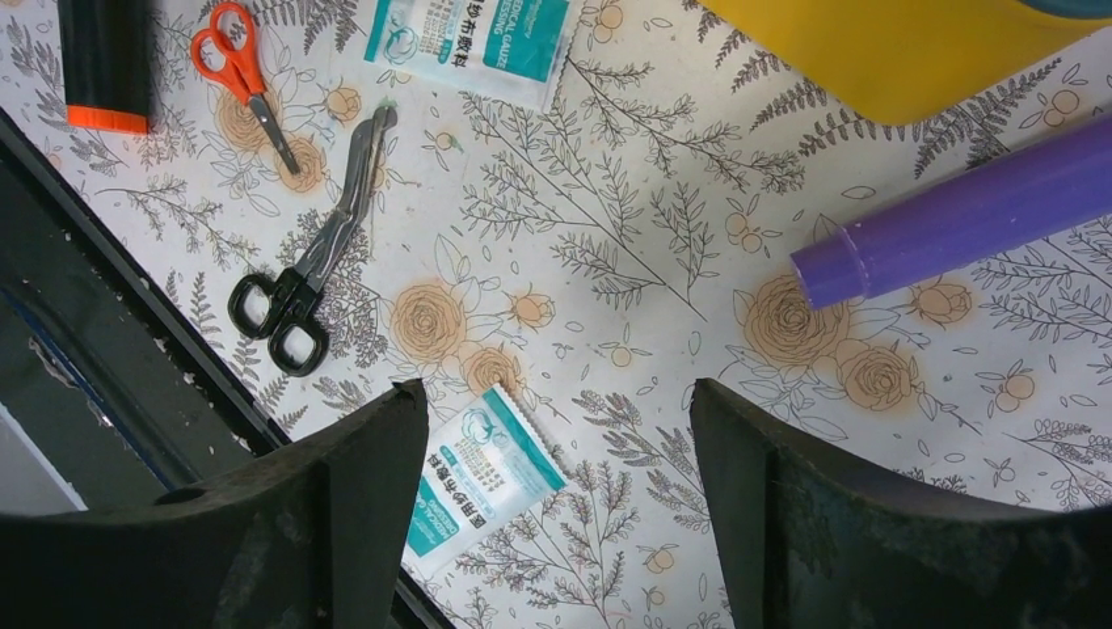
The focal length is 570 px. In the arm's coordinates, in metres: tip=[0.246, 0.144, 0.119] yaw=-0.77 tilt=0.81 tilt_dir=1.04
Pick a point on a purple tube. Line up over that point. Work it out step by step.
Purple tube: pixel (1040, 190)
Where the gripper would land: (622, 336)
Gap right in the picture ≈ 0.147 m
Gap up in the picture ≈ 0.056 m
Picture right, in the arm's axes = (cos(yaw), sin(yaw)) = (cos(-0.77), sin(-0.77)) = (0.718, -0.696)
Picture up, in the arm's axes = (-sin(yaw), cos(yaw)) = (0.696, 0.718)
Move = gap right * picture right + gap up * picture up = 0.147 * (0.718, -0.696) + 0.056 * (0.696, 0.718) = (0.145, -0.062) m
Goal = tip + move = (0.246, 0.144) + (0.145, -0.062) = (0.391, 0.082) m
Distance to move = sqrt(0.145^2 + (-0.062)^2) = 0.158 m
Lined up before moving (within 0.02 m)? 0.158 >= 0.02, so no
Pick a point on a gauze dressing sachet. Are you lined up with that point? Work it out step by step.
Gauze dressing sachet: pixel (488, 472)
Where the gripper would land: (622, 336)
Gap right in the picture ≈ -0.066 m
Gap up in the picture ≈ -0.070 m
Picture right, in the arm's axes = (cos(yaw), sin(yaw)) = (cos(-0.77), sin(-0.77)) = (0.718, -0.696)
Picture up, in the arm's axes = (-sin(yaw), cos(yaw)) = (0.696, 0.718)
Move = gap right * picture right + gap up * picture up = -0.066 * (0.718, -0.696) + (-0.070) * (0.696, 0.718) = (-0.096, -0.004) m
Goal = tip + move = (0.246, 0.144) + (-0.096, -0.004) = (0.150, 0.140) m
Distance to move = sqrt((-0.096)^2 + (-0.004)^2) = 0.096 m
Lined up (within 0.02 m)? 0.096 >= 0.02, so no
